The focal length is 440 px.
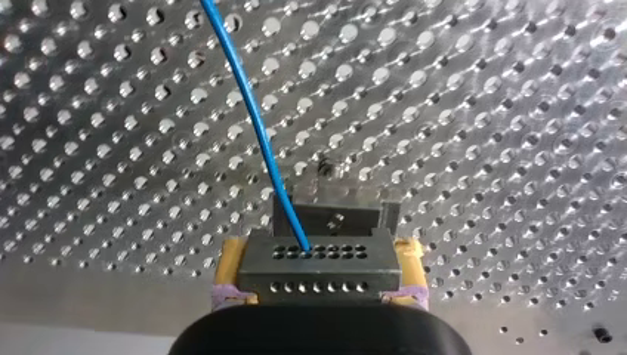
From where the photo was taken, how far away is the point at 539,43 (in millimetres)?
227

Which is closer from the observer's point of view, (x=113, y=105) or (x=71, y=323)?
(x=113, y=105)

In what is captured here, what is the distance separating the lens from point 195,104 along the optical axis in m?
0.252

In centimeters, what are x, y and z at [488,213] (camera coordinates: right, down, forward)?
(10.9, 1.5, 28.0)

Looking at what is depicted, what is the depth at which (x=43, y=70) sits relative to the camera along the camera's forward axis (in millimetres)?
247

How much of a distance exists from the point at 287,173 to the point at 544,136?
14.9 centimetres

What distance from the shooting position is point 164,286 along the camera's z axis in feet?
1.059

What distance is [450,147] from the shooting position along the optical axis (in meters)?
0.257

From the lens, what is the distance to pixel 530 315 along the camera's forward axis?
0.321 m

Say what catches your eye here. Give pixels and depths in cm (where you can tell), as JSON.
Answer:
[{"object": "thin blue cable", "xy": [253, 111]}, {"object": "shiny perforated table", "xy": [479, 111], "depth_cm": 24.6}, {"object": "grey holder", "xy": [333, 215]}]

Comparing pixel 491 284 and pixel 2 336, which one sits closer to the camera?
pixel 491 284

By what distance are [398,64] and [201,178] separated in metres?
0.135

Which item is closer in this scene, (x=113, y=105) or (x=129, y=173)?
(x=113, y=105)

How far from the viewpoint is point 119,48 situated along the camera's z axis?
24.1 cm

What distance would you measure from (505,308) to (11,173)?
13.42 inches

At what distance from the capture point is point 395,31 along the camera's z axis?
227mm

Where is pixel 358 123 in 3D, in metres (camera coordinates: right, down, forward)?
(0.025, -0.038, 0.255)

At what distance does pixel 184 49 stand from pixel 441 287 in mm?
224
